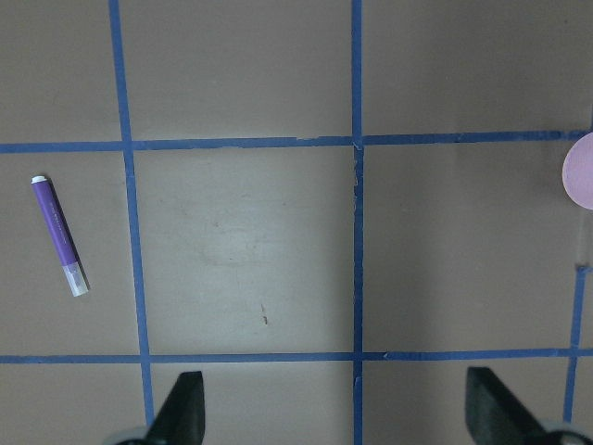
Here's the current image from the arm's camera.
How far is the spot at <506, 119> from where the picture was taken, in centimetres?
approx. 43.7 cm

Depth of the spot at <254, 392> from the viewer, in centimetres?
approx. 49.6 cm

Report the depth value at the spot at <5, 212>. Answer in centimetres.
approx. 46.5 cm

Can you tell how far the spot at <497, 216> is from the camera, in centimetres?
approx. 45.5 cm

